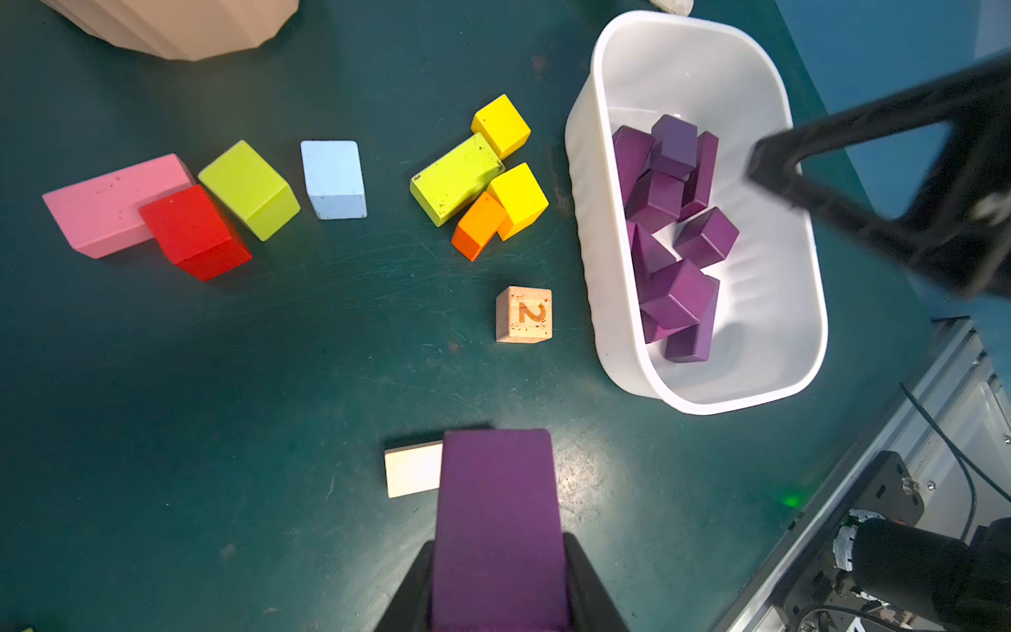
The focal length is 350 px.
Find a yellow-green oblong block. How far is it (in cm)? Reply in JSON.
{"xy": [451, 183], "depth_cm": 23.0}
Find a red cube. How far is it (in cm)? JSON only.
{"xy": [201, 244], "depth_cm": 17.5}
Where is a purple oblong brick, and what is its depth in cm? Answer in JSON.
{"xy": [633, 143], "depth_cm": 26.3}
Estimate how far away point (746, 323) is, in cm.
28.5
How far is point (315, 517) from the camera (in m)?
0.206
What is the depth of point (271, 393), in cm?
20.4
